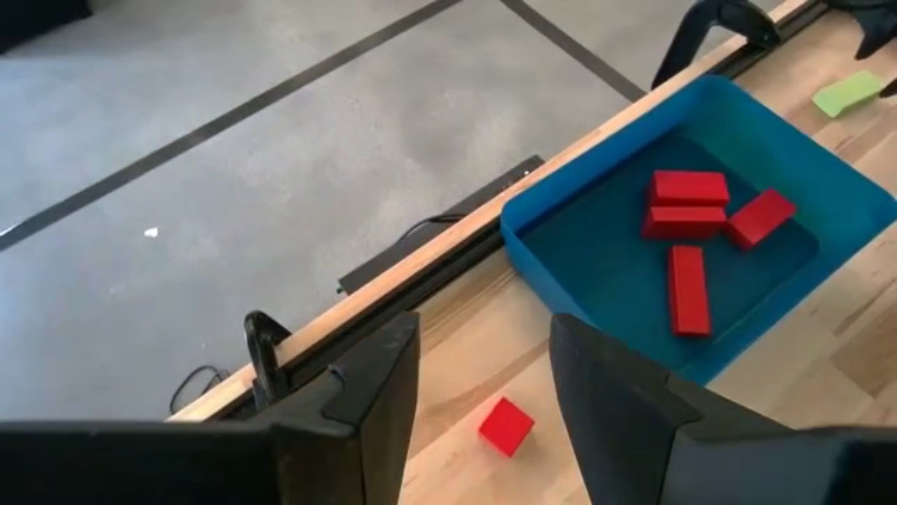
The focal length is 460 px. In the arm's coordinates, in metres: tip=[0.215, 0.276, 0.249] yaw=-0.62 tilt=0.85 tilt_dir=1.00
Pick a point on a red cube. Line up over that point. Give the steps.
Red cube: pixel (506, 424)
Where the gripper would land: (489, 448)
Gap right in the image ≈ 0.012 m
Gap up in the image ≈ 0.013 m
Image right, in the arm's axes = (cos(yaw), sin(yaw)) = (cos(-0.62), sin(-0.62)) = (0.814, -0.581)
Image up, in the arm's axes = (-sin(yaw), cos(yaw)) = (0.581, 0.814)
Move = gap right × image right + gap up × image up = 0.012 × (0.814, -0.581) + 0.013 × (0.581, 0.814) = (0.017, 0.004) m
Target = tip + move = (0.215, 0.276) + (0.017, 0.004) = (0.232, 0.280) m
Distance to move = √(0.017² + 0.004²) = 0.017 m
Lined up before moving (within 0.02 m)? 0.017 < 0.02, so yes
